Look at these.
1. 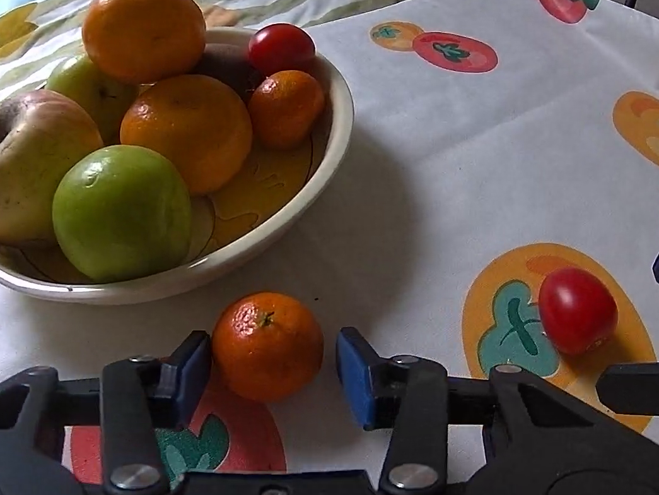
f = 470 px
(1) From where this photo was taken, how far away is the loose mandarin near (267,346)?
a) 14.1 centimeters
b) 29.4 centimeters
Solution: a
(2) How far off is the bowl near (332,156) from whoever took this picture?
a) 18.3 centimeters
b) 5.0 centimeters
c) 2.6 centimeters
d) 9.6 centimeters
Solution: a
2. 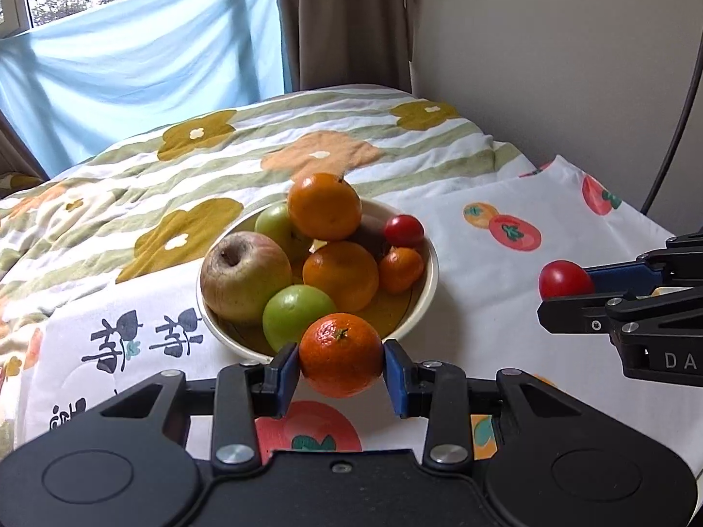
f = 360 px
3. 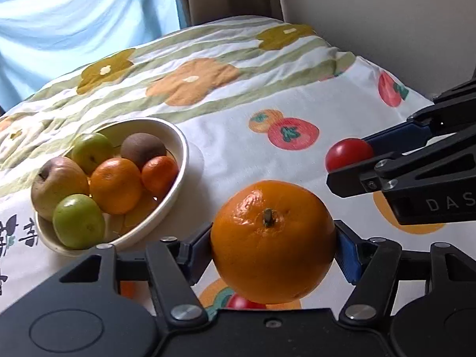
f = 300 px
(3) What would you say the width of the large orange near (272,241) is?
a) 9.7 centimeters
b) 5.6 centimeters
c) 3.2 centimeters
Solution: b
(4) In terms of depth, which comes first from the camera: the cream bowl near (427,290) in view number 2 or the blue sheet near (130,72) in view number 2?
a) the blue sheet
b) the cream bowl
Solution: b
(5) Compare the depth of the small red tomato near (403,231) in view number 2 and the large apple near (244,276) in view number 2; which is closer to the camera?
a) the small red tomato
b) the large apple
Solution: b
